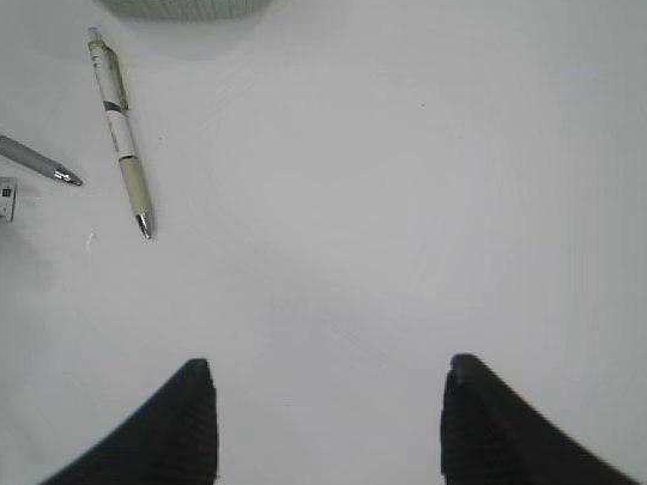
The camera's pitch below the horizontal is 82°.
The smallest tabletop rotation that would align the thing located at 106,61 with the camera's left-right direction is 74°.
